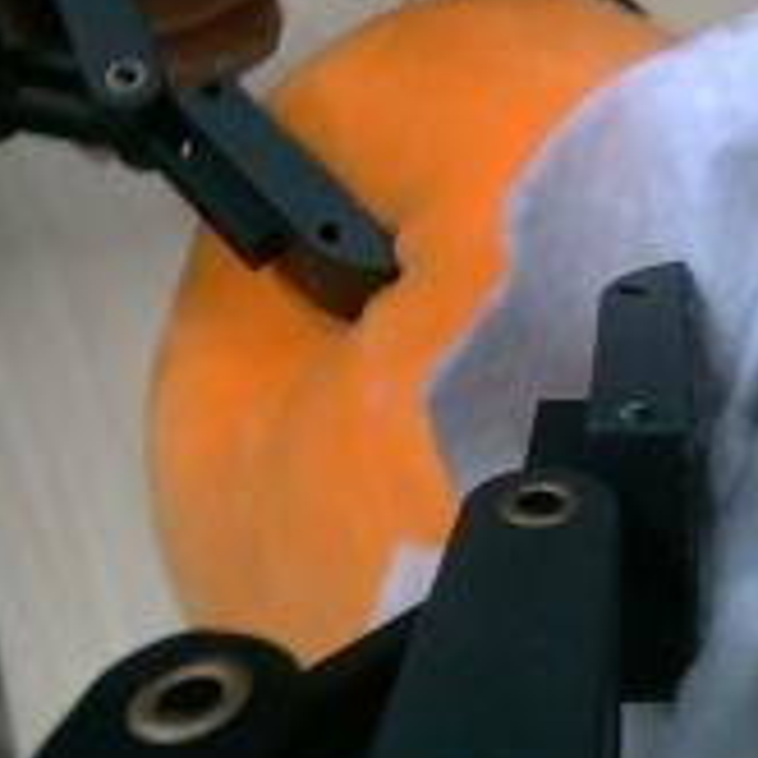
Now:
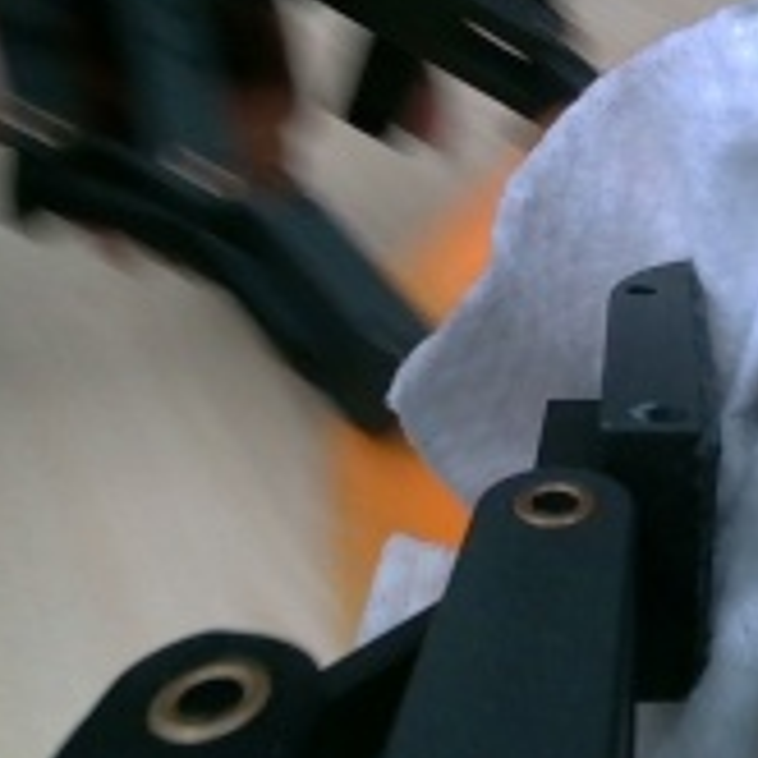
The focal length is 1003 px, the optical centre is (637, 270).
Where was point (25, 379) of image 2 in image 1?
[59, 239]
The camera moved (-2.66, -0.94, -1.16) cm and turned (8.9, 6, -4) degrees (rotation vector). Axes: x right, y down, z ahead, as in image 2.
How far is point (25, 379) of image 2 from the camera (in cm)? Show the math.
In image 1: (59, 239)
Lens distortion: small
Corrected for the turn = (59, 239) rotated by (-8.9, -6, 4) degrees = (-95, 351)
Shift in x = -95 - 25 = -120 px
Pixels from centre = -95 - 637 = -732 px
Depth = (focal length * move right - pixels from centre * move ahead) / shift = (1003 * (-2.66) - (-732) * (-1.16)) / (-120) = (-2667.98 - 849.12) / (-120) = -3517.1 / (-120) = 29.3 cm
